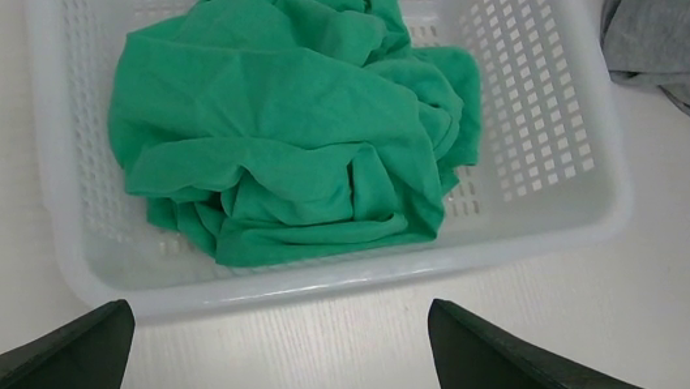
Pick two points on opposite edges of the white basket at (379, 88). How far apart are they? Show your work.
Actual size ≈ 35.2 cm
Edge pixels: (37, 129), (603, 62)
Size in pixels = √((603 - 37)² + (129 - 62)²) = 570 px
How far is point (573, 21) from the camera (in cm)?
33.9
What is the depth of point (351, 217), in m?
0.31
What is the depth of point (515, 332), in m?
0.40
